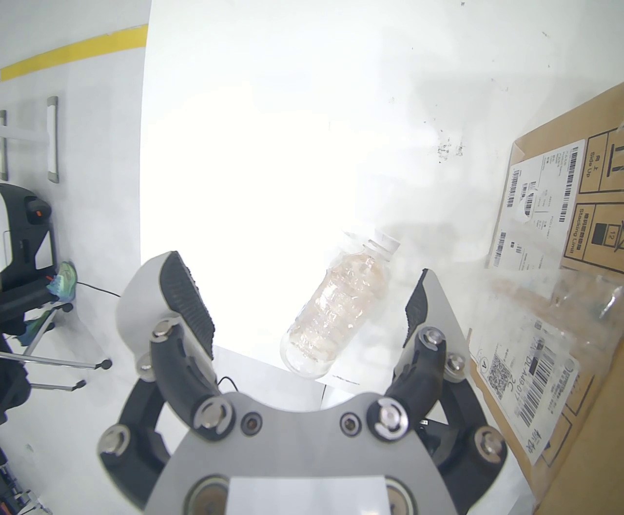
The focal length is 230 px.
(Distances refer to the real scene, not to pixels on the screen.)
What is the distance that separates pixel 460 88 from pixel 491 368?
0.266 m

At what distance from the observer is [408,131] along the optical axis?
0.236m

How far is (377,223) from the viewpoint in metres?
0.262

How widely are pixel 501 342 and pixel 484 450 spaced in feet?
0.584

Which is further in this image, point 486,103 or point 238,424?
point 486,103

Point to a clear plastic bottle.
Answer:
(336,317)

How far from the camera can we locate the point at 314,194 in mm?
275

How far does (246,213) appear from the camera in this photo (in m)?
0.306

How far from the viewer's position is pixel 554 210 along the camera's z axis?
15.0 centimetres

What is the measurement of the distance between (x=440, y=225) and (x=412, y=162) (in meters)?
0.073

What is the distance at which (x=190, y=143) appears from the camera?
12.22 inches

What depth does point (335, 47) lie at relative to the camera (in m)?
0.238

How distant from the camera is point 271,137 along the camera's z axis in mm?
277

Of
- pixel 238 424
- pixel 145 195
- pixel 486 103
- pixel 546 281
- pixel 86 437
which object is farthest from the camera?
pixel 86 437

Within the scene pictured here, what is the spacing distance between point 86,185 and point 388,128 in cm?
166.0

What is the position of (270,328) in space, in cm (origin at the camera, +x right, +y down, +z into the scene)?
(-4.7, 9.7, 32.9)

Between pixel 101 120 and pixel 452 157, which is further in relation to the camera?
pixel 101 120

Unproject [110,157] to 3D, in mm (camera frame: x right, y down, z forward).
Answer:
(-1001, -530, 1150)
